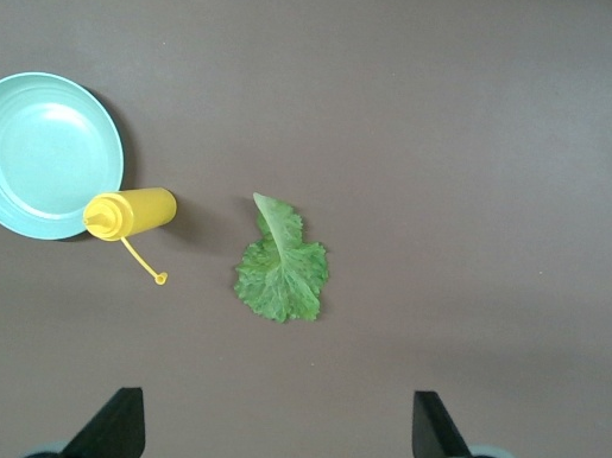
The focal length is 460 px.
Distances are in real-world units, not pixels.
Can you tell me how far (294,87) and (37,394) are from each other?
21.10 inches

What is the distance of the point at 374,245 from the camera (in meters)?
0.578

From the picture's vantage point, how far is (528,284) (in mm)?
576

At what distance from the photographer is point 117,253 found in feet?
1.946

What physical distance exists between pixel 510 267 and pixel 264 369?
1.127 ft

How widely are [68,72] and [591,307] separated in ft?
2.353

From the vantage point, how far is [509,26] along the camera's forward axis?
53.6 cm

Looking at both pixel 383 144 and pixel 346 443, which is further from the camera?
pixel 346 443

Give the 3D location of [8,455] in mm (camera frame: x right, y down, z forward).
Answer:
(-415, 317, 640)

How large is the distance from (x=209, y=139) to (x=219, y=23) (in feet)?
0.450

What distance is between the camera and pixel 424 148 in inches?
22.00

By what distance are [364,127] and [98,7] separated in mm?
349

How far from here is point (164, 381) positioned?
2.019 feet

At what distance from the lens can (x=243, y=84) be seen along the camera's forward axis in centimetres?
55.7

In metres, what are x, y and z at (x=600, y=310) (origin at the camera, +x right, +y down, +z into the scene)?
(0.377, 0.104, 0.577)

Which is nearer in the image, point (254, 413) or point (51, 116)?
point (51, 116)

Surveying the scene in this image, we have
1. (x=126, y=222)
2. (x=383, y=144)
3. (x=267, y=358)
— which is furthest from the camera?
(x=267, y=358)

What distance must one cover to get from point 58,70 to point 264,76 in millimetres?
252

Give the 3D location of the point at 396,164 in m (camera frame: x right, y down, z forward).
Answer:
(0.111, -0.079, 0.563)

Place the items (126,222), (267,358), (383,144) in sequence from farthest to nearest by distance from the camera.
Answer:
(267,358), (383,144), (126,222)

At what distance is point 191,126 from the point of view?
22.30 inches

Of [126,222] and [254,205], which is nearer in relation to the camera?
[126,222]

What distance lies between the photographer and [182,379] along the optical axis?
61.4cm
